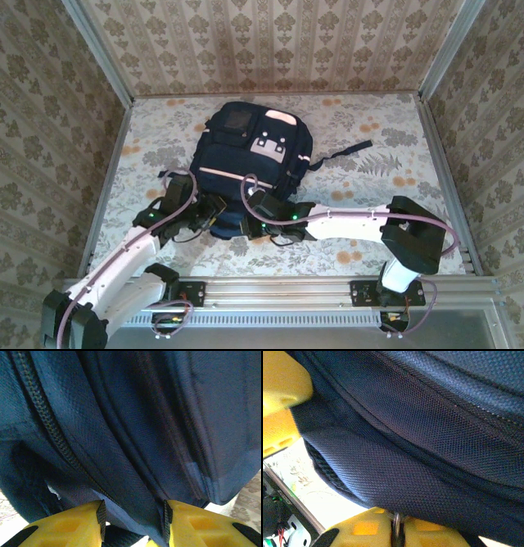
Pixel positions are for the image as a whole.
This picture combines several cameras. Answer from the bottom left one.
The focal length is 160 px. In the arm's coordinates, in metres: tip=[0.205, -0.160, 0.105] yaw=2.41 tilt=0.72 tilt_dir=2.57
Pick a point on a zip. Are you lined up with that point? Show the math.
Zip: pixel (44, 420)
Spot straight below the gripper: (134, 507)
Gap right in the picture ≈ -0.035 m
Gap up in the picture ≈ 0.054 m
Picture right, in the arm's axes = (cos(yaw), sin(yaw)) = (cos(2.41), sin(2.41)) = (-0.744, 0.668)
Picture up, in the arm's axes = (-sin(yaw), cos(yaw)) = (-0.668, -0.744)
Move = gap right · picture right + gap up · picture up = -0.035 · (-0.744, 0.668) + 0.054 · (-0.668, -0.744) = (-0.010, -0.064) m
New position = tip + move = (0.205, -0.160) + (-0.010, -0.064) = (0.195, -0.224) m
Distance to move = √((-0.010)² + (-0.064)²) = 0.065 m
Lined up (within 0.02 m)? 0.065 ≥ 0.02, so no
